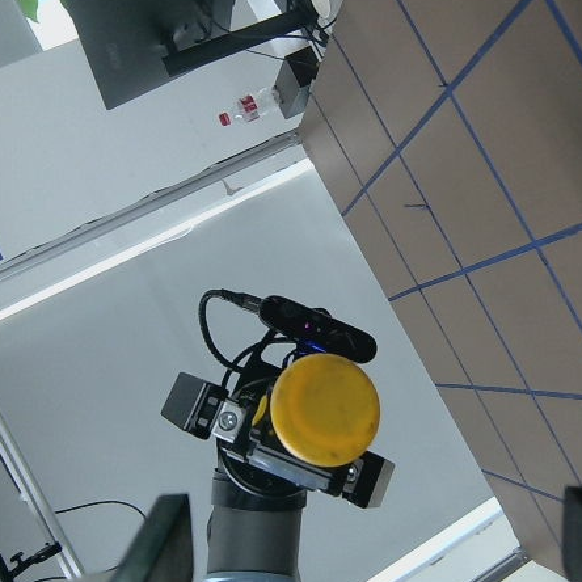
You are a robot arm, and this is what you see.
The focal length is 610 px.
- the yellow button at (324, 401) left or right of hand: left
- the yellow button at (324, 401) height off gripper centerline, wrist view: 1 centimetre up
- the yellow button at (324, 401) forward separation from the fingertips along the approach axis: 6 centimetres
